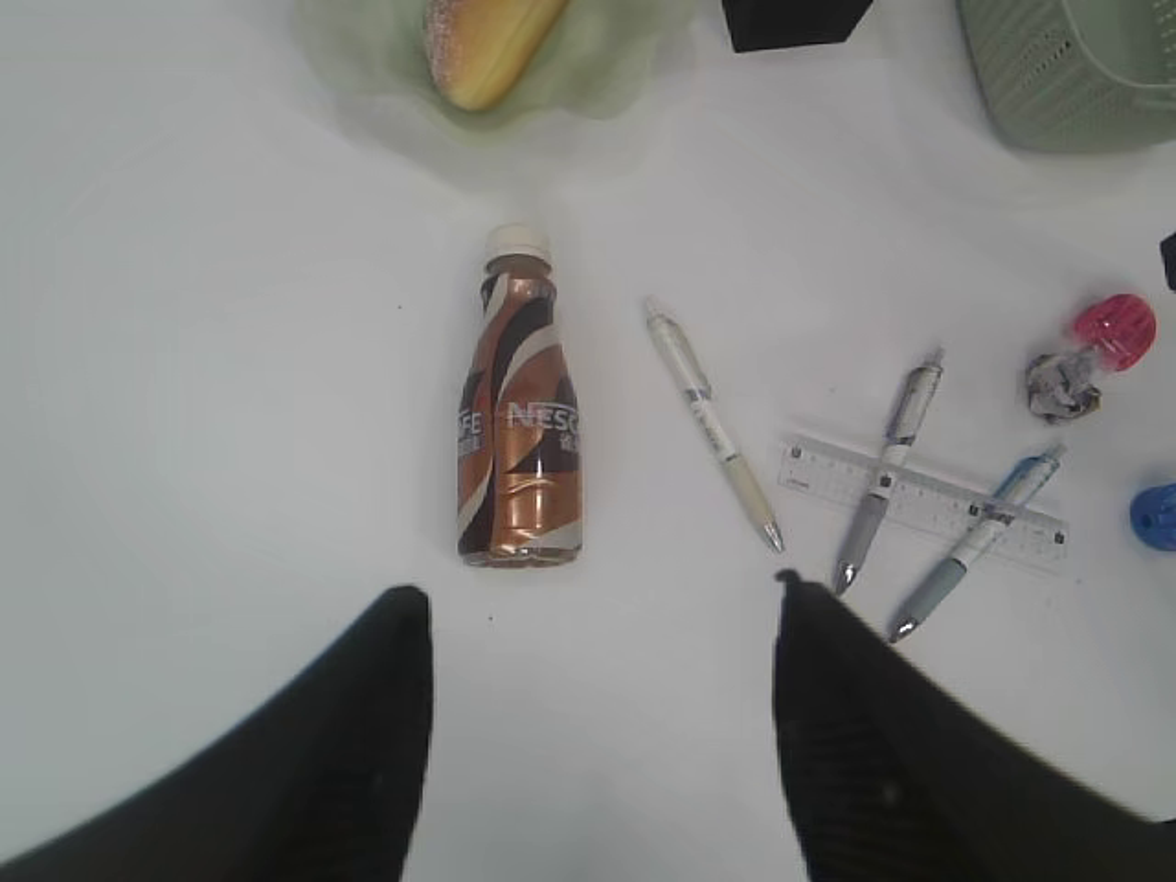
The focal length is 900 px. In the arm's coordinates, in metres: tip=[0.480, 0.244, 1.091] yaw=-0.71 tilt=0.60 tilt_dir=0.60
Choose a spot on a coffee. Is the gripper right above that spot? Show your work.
Coffee: pixel (519, 432)
Spot straight below the gripper: (480, 617)
Gap right in the picture ≈ 0.011 m
Gap up in the picture ≈ 0.081 m
Picture right, in the arm's axes = (cos(yaw), sin(yaw)) = (cos(-0.71), sin(-0.71)) = (0.758, -0.652)
Picture up, in the arm's axes = (-sin(yaw), cos(yaw)) = (0.652, 0.758)
Move = gap right × picture right + gap up × picture up = 0.011 × (0.758, -0.652) + 0.081 × (0.652, 0.758) = (0.061, 0.054) m
Goal = tip + move = (0.480, 0.244) + (0.061, 0.054) = (0.541, 0.298) m
Length of the move = √(0.061² + 0.054²) = 0.081 m
Lined up (within 0.02 m)? 0.081 ≥ 0.02, so no
